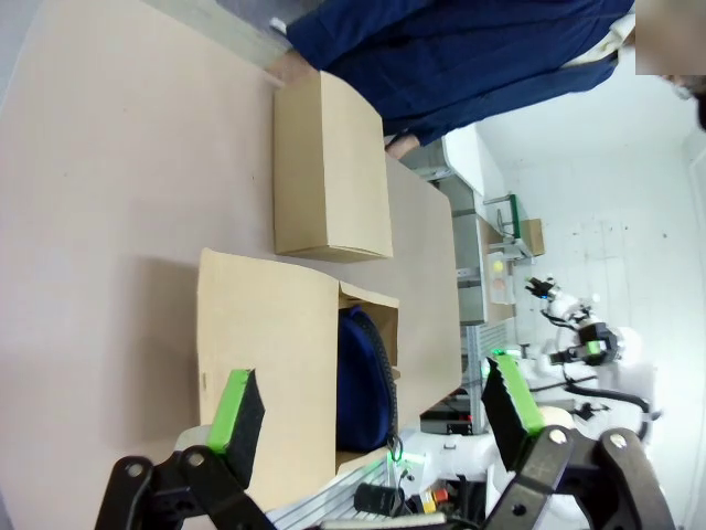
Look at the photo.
| camera depth of the box @ (265, 341) | 372 mm. |
| camera range to the navy case @ (360, 369) | 555 mm. |
| depth at pixel (692, 177) | 2502 mm. |
| pixel (612, 195) observed depth | 2893 mm. |
| camera-to-pixel (427, 83) distance | 745 mm. |
| pixel (86, 138) vs pixel (562, 235) nearer | Pixel (86, 138). |
| camera depth of pixel (257, 230) | 494 mm. |
| range the navy case @ (360, 369) to pixel (562, 235) | 3167 mm. |
